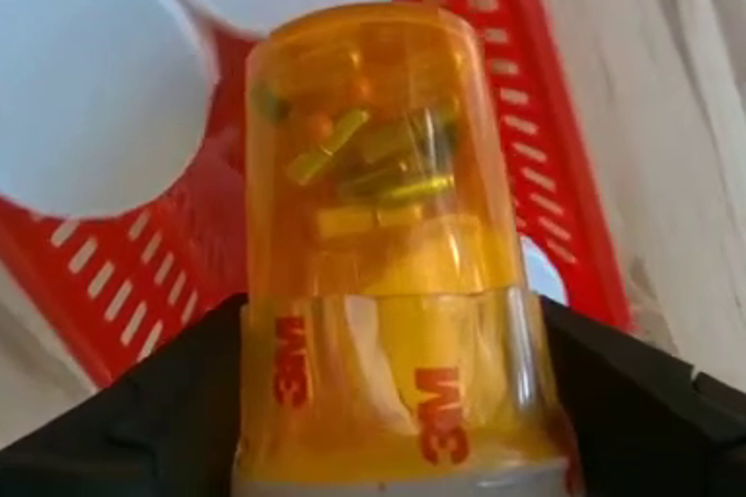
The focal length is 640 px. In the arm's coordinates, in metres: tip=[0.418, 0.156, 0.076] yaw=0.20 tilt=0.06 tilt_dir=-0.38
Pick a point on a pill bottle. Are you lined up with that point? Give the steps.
Pill bottle: pixel (386, 287)
Going straight down, the gripper lands at: (400, 318)
Error right in the image ≈ -0.006 m
Error up in the image ≈ 0.022 m
Image right, in the arm's axes = (cos(yaw), sin(yaw)) = (cos(0.20), sin(0.20)) = (0.980, 0.199)
Image up, in the arm's axes = (-sin(yaw), cos(yaw)) = (-0.199, 0.980)
Move = error right × image right + error up × image up = -0.006 × (0.980, 0.199) + 0.022 × (-0.199, 0.980) = (-0.010, 0.020) m
New position = tip + move = (0.418, 0.156) + (-0.010, 0.020) = (0.408, 0.176) m
Length of the move = √((-0.010)² + 0.020²) = 0.022 m
Lined up (within 0.02 m)? 0.022 ≥ 0.02, so no
